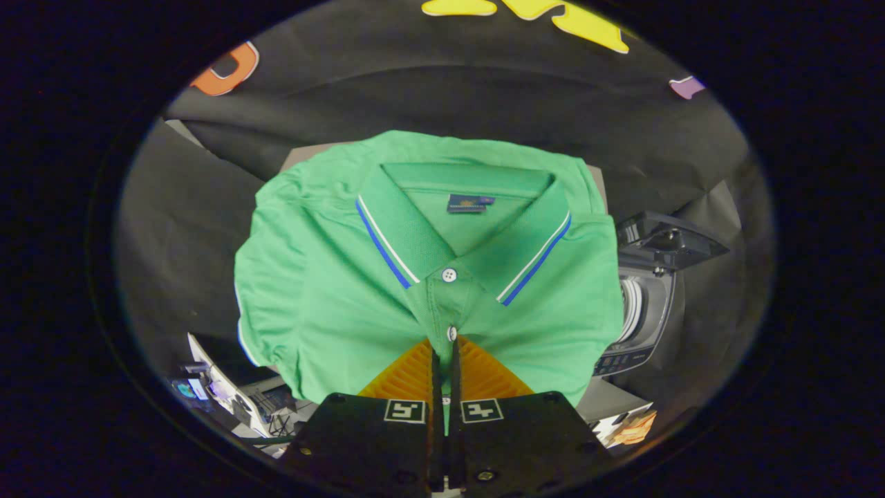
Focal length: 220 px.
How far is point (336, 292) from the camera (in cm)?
15.1
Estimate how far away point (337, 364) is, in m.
0.132
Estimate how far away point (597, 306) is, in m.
0.144
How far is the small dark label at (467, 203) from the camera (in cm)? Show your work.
Physical size: about 2.9 cm
Opposite edges: (447, 203), (488, 205)
Apparent size = sqrt((488 - 447)^2 + (205 - 203)^2) = 41 px
Depth = focal length * physical size / apparent size = 220 * 2.9 / 41 = 15.6 cm
